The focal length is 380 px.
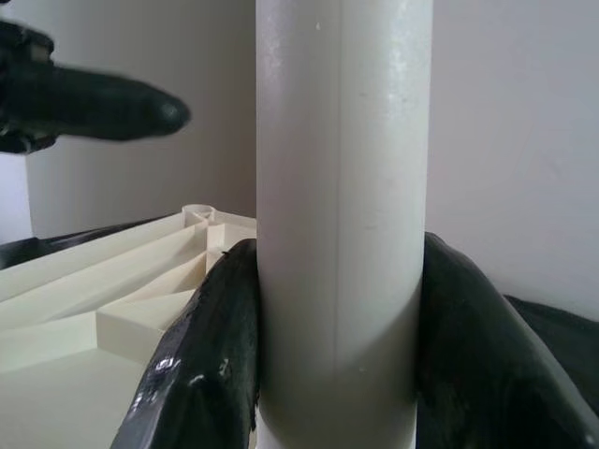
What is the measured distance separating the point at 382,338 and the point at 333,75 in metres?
0.047

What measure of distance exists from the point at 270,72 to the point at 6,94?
0.160 meters

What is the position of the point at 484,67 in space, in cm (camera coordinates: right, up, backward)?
(25.8, 21.0, -52.4)

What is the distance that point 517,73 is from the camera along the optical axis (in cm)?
50.6

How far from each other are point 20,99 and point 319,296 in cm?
17.5

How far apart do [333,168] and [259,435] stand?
0.061 meters

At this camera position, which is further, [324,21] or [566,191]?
[566,191]

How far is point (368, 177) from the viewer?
0.213 ft

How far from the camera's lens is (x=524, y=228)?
51.8 centimetres

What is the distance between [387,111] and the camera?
0.213 feet

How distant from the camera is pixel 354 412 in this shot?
70mm

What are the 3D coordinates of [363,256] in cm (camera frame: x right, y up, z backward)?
(1.1, -0.7, -6.6)

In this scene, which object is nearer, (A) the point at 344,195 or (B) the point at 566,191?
(A) the point at 344,195

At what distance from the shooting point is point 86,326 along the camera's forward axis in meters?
0.327

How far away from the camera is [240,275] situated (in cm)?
7.4

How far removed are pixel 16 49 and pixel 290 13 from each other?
0.583 feet

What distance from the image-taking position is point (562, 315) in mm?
501

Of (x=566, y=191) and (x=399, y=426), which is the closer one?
(x=399, y=426)

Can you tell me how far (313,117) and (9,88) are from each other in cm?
16.9

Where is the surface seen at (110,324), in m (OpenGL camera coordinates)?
(-0.166, -0.093, -0.331)

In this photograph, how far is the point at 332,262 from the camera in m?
0.066
